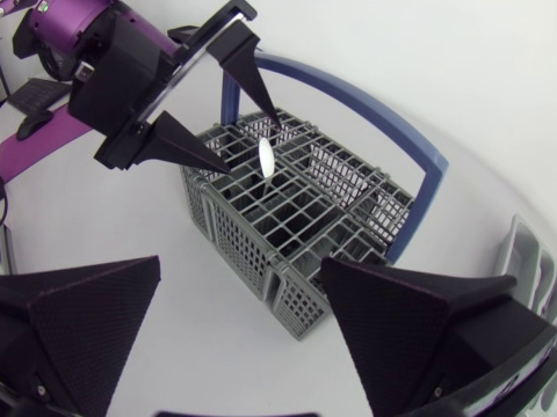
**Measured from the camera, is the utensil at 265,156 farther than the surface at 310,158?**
Nope

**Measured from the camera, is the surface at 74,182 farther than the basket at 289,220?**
Yep

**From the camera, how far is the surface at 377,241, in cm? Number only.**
20.0

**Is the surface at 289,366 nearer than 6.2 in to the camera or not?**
Nope

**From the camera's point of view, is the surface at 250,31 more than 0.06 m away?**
Yep

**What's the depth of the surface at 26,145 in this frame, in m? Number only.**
0.406

